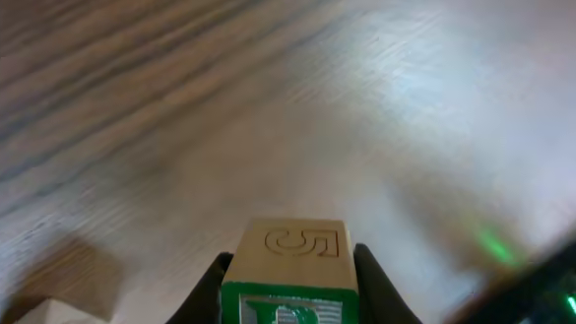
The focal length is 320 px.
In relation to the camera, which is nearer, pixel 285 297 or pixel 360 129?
pixel 285 297

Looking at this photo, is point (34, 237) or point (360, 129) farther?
point (360, 129)

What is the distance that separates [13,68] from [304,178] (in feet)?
0.343

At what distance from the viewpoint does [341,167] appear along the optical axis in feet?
0.483

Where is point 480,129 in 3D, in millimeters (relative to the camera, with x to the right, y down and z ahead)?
(106, -18, 175)

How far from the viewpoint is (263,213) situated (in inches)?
5.59

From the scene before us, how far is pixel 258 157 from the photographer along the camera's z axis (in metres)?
0.127

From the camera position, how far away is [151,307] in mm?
143

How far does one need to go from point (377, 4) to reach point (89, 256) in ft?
0.466

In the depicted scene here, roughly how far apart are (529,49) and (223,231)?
6.85 inches

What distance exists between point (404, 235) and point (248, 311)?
146mm

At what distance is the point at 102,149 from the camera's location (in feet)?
0.336

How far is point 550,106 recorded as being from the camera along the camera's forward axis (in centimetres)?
19.1

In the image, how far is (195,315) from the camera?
64 millimetres

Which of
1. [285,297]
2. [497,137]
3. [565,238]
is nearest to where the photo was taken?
[285,297]

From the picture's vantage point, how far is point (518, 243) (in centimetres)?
26.9

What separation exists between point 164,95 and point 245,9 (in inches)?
1.47

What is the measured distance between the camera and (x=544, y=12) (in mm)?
151

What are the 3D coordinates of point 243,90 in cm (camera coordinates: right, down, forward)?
(-1.6, -2.5, 11.2)

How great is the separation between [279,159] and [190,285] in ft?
0.235

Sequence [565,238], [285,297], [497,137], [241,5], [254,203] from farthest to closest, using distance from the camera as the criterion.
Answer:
1. [565,238]
2. [497,137]
3. [254,203]
4. [241,5]
5. [285,297]

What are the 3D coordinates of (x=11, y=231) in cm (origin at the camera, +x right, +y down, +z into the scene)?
(-9.1, 2.3, 10.3)

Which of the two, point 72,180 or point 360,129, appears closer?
point 72,180
